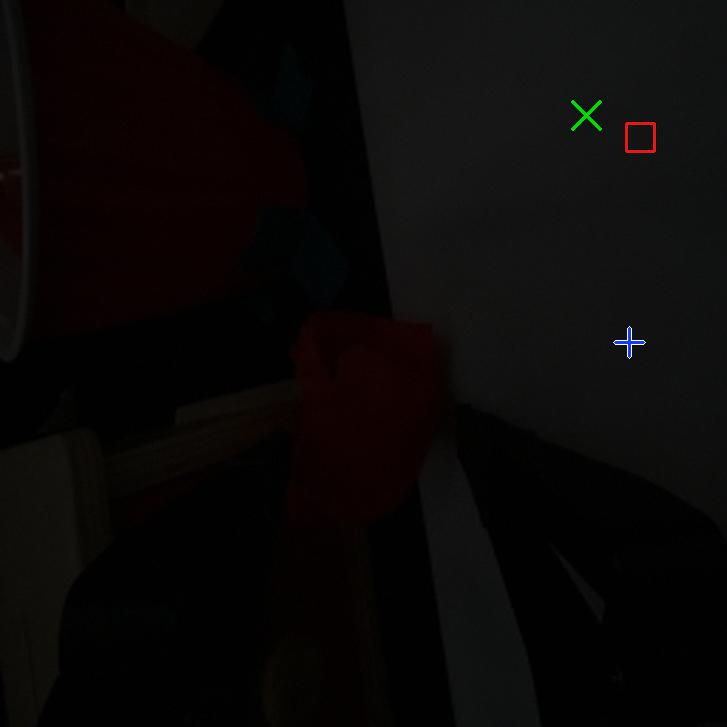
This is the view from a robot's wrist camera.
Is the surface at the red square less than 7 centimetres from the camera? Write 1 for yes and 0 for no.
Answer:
0
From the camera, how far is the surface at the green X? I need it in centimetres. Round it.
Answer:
12
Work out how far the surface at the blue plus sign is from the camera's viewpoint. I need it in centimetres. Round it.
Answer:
12
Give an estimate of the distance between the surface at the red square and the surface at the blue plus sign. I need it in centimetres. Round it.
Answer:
4
